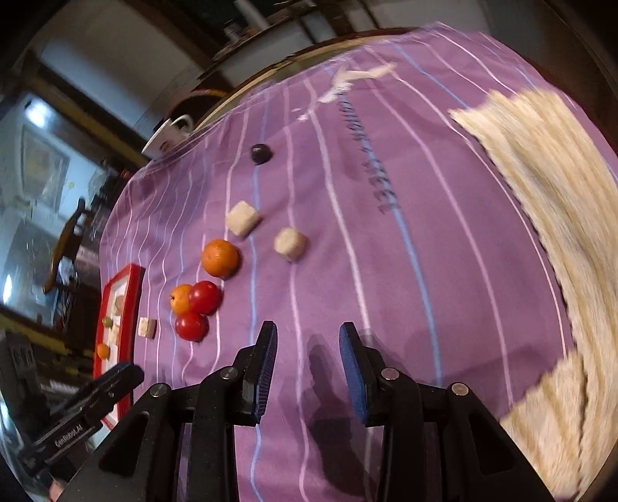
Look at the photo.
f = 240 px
[request] camera to the point at (296, 131) distance pls
[cm] Number only.
[reply] 26.0
[request] What is the distance between the camera and the point at (486, 326), in cm? Number only.
[reply] 10.4
[request] The point at (474, 360) is how far from the camera, in cm? Number only.
[reply] 10.1
[request] How much distance separates the camera from the point at (367, 87), in cm? Number only.
[reply] 22.8
[request] Is the point at (347, 450) or is the point at (284, 362) the farther one from the camera?
[reply] point at (284, 362)
[request] How far away from the viewer does the point at (319, 419) sit, in cm? Number only.
[reply] 12.9
